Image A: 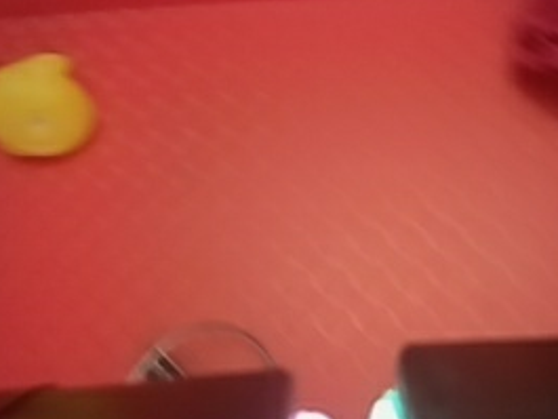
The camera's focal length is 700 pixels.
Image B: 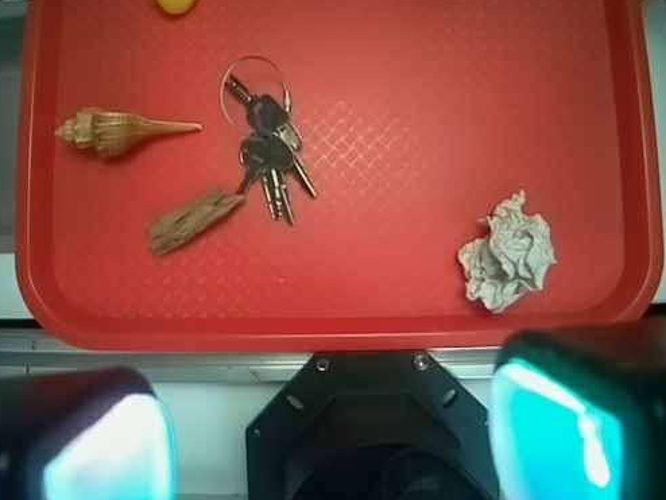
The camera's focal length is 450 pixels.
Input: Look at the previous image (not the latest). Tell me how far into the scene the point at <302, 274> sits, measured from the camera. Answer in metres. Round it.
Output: 0.21
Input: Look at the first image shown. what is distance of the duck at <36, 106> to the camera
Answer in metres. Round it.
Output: 0.22
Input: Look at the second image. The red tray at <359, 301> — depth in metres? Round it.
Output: 0.28
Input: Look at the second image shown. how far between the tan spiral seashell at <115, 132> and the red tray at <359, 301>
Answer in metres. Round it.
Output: 0.18
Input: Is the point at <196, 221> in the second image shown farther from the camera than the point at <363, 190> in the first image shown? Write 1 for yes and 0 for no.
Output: 1
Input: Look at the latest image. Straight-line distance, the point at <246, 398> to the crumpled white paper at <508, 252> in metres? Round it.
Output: 0.19
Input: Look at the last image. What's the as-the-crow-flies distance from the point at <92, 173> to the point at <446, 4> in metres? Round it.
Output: 0.26
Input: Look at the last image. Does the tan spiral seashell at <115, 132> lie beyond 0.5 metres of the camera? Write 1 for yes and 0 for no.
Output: 0
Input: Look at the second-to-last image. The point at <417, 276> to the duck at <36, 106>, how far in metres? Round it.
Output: 0.13
